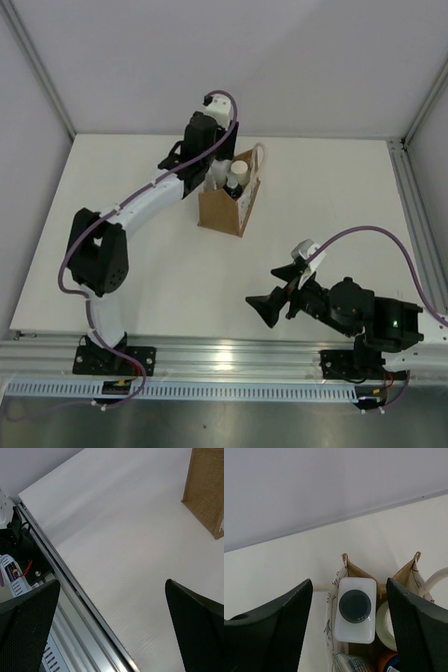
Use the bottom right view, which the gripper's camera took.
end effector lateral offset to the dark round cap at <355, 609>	0.6cm right
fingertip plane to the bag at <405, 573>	6.2cm
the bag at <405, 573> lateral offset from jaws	7.5cm right
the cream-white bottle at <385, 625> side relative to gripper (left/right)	Right
